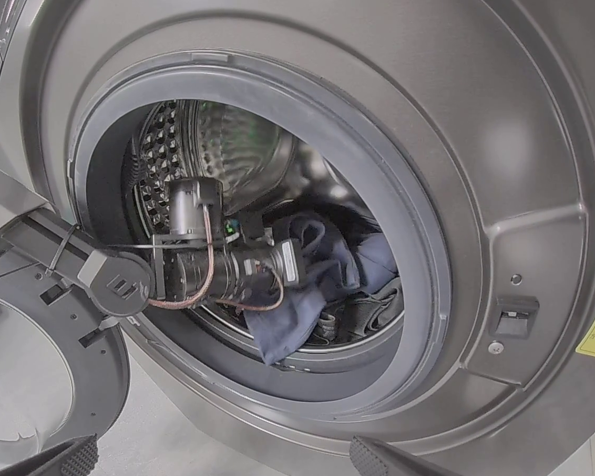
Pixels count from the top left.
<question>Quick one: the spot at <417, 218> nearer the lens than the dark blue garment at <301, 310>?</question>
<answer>yes</answer>
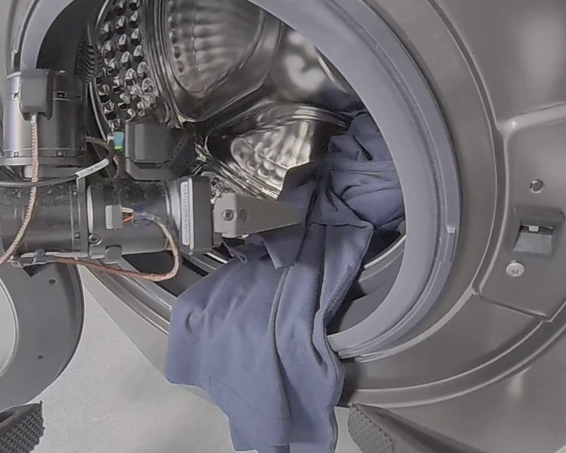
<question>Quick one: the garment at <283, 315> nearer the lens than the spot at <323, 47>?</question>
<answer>no</answer>
